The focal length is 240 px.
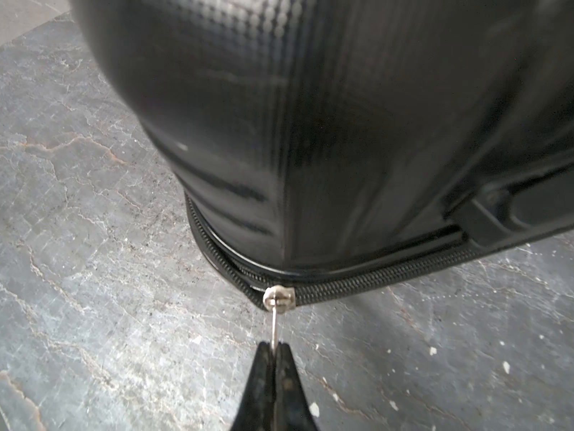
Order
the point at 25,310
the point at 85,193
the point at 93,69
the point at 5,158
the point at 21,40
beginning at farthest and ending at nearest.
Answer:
the point at 21,40 → the point at 93,69 → the point at 5,158 → the point at 85,193 → the point at 25,310

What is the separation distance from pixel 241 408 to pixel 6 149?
1.314ft

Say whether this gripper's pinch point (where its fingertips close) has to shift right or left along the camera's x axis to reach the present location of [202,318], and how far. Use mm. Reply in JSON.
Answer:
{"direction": "left", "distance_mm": 67}

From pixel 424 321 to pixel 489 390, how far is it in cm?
5.4

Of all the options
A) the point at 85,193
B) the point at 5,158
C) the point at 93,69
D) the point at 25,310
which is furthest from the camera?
the point at 93,69

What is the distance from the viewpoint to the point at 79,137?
0.28 metres

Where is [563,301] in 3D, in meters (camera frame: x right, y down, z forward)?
(0.221, 0.064, 0.200)

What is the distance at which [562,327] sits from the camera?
0.632ft

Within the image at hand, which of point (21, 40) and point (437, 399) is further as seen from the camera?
point (21, 40)

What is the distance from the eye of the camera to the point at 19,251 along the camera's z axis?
221mm

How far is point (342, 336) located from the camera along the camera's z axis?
0.19 meters

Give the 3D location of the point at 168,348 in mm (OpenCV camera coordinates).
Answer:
(-94, 98, 187)

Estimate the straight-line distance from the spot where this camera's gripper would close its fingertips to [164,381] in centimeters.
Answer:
13.8

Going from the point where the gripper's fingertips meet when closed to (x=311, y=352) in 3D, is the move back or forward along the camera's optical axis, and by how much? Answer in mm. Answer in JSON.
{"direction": "forward", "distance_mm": 90}

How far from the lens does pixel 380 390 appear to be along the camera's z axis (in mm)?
175

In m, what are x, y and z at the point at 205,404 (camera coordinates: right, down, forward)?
(-0.059, 0.127, 0.172)

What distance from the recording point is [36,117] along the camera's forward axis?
29.7 centimetres

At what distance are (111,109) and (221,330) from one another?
0.29 m

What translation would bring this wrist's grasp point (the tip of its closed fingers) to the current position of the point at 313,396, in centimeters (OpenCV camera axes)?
(2.1, 7.0, 7.8)

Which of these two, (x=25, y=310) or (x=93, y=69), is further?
(x=93, y=69)

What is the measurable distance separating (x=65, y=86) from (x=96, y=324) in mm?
316

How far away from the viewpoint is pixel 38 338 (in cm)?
19.0

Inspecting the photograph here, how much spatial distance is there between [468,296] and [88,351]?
309 millimetres

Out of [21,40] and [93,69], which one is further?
[21,40]

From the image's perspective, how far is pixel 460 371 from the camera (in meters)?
0.18

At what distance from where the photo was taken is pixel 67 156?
0.27m

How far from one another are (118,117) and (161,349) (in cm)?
26.2
